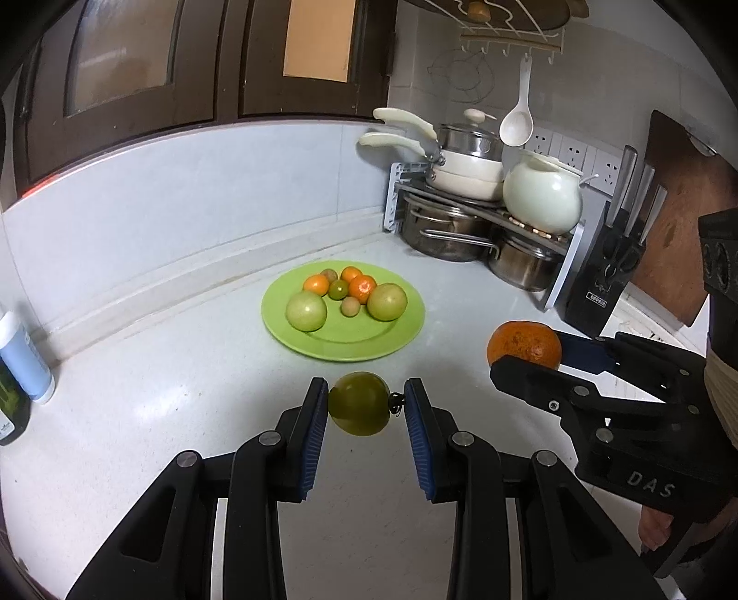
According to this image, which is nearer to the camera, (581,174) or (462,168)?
(581,174)

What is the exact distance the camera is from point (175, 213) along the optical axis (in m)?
0.326

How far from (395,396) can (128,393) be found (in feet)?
1.057

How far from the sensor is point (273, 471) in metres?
0.070

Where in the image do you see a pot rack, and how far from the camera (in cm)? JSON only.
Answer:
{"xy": [485, 217], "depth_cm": 45.9}

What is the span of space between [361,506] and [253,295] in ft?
1.099

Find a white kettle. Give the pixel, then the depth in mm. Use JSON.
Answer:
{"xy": [541, 193], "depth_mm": 368}

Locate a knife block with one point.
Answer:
(610, 278)

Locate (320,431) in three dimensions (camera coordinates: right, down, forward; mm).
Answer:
(-17, 45, 101)

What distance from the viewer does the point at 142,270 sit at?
32.5 cm

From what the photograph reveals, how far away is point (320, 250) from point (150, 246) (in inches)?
12.76

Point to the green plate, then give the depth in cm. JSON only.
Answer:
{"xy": [402, 332], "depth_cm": 35.4}

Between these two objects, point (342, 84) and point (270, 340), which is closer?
point (270, 340)

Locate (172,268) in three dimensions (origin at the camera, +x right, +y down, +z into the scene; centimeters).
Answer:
(-29.8, -6.8, 36.1)

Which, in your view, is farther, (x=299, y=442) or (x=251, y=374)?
(x=251, y=374)

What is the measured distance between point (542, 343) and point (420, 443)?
0.284 ft

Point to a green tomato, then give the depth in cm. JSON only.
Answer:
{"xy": [360, 403], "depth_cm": 11.1}

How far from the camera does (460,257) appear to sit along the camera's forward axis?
22.07 inches

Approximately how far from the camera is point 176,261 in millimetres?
364

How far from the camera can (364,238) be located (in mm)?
619

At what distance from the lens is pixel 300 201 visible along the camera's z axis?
18.85 inches

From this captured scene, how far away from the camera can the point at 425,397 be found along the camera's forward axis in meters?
0.106
